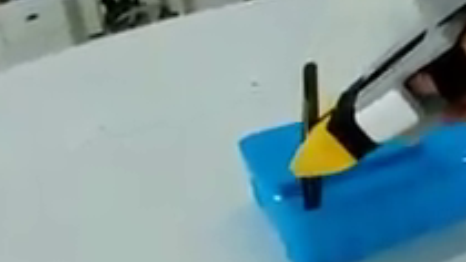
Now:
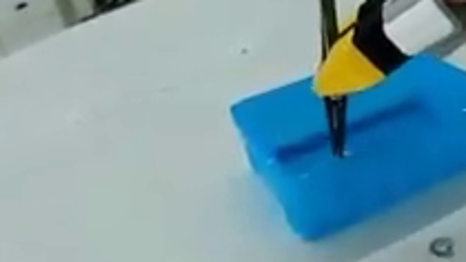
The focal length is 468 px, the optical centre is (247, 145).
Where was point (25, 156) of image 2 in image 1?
[30, 169]
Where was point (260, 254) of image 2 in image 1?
out of view
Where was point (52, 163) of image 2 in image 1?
[56, 178]
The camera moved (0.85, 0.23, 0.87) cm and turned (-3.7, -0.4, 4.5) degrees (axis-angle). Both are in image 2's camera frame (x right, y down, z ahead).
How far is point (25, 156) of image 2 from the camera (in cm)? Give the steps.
Match in image 1: (30, 169)
Lens distortion: too large to triangulate
Estimated depth: about 50.5 cm
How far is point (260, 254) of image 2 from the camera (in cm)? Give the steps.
Match in image 1: out of view, so can't triangulate
Estimated depth: about 29.8 cm
